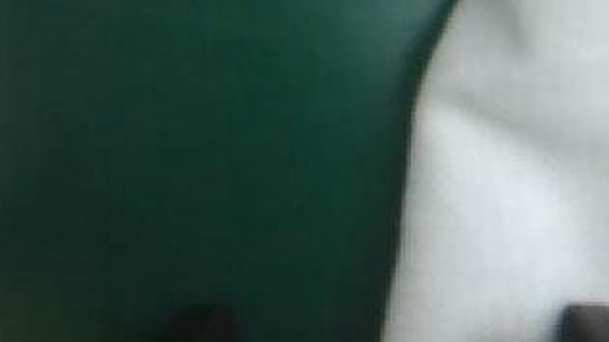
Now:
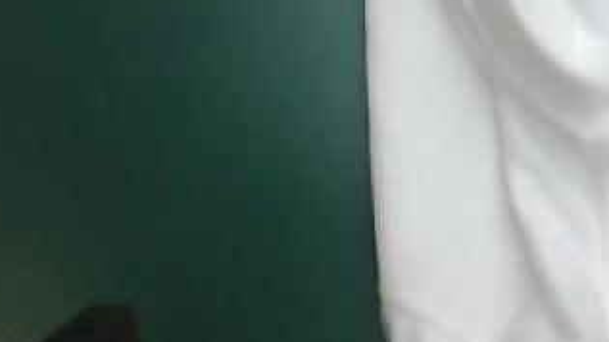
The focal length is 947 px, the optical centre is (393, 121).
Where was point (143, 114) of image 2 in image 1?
out of view
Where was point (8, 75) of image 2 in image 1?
out of view
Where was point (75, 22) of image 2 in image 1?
out of view
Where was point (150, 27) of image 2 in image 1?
out of view
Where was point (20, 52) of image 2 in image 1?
out of view
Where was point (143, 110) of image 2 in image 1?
out of view
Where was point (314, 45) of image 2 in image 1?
out of view
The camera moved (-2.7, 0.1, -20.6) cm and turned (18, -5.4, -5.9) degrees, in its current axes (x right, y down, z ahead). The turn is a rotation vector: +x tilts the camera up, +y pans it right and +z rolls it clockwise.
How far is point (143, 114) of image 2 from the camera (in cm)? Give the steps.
Match in image 1: out of view, so can't triangulate
Depth ≈ 31.2 cm
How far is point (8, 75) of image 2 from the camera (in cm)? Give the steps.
Match in image 1: out of view, so can't triangulate
Depth ≈ 31.1 cm
